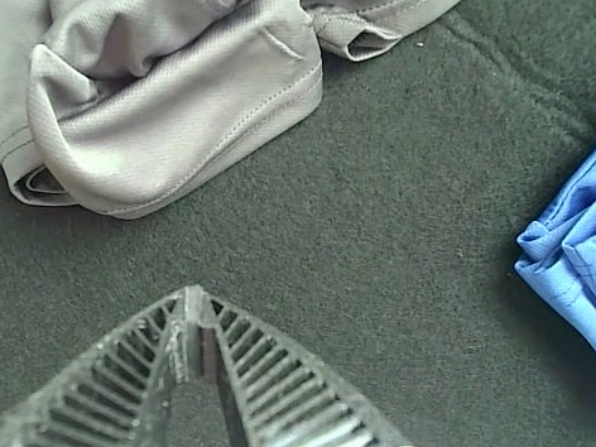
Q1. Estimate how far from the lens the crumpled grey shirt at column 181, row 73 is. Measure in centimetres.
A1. approximately 20.0 cm

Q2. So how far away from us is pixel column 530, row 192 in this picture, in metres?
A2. approximately 0.246 m

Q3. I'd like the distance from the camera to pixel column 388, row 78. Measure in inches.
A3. approximately 9.5 in

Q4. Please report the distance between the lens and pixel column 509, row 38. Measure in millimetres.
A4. approximately 236 mm

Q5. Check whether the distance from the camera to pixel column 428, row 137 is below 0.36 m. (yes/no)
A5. yes

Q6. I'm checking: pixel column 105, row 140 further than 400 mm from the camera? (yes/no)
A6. no

